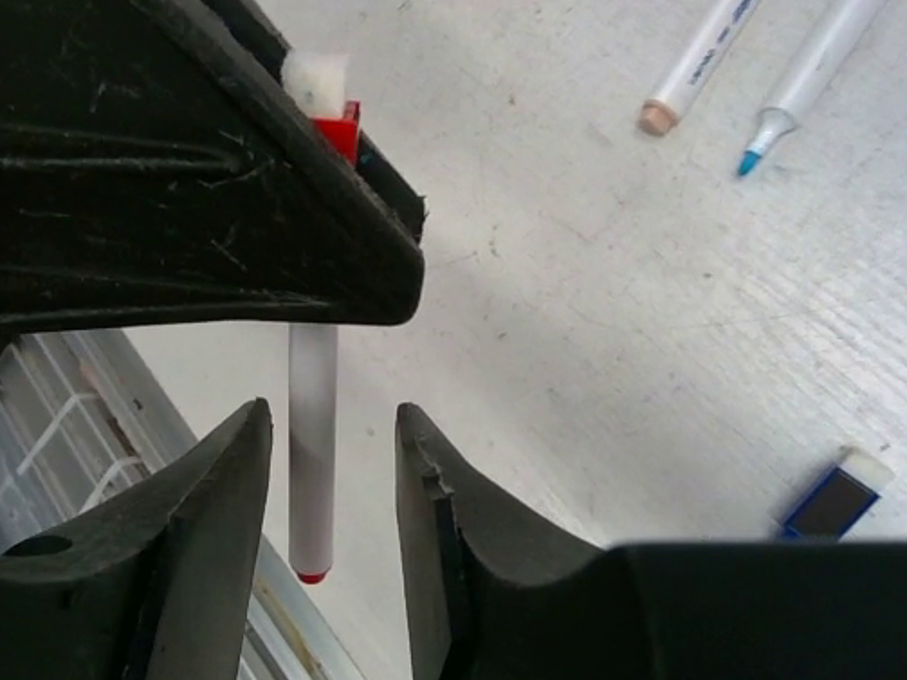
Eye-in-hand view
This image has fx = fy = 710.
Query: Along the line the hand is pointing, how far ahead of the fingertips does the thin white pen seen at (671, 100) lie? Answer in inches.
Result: 5 inches
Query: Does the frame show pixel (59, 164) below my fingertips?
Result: no
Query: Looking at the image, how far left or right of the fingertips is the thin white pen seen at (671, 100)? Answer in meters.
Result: right by 0.11 meters
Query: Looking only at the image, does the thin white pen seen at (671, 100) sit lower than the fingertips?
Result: no
